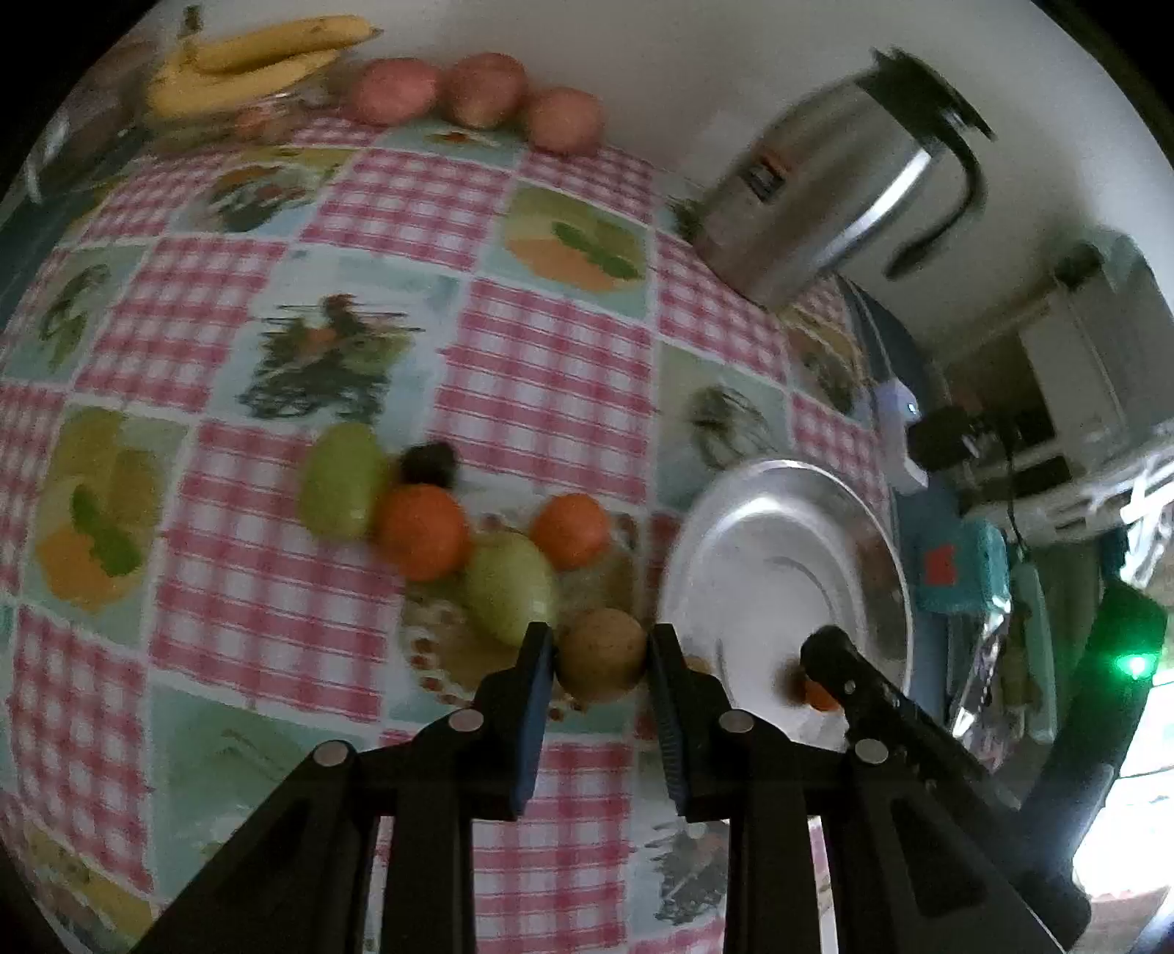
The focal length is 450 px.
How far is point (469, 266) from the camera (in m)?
0.237
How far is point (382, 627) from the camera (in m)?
0.177
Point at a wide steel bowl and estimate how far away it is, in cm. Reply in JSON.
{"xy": [780, 551], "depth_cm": 27.7}
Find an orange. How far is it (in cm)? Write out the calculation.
Location: (422, 528)
Opposite edges: (422, 484), (422, 581)
Size in the image = 581 - 484 = 97 px
Actual size ~ 3.8 cm
Depth = focal length * actual size / size in the image = 450 * 3.8 / 97 = 17.6 cm
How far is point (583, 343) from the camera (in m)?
0.256
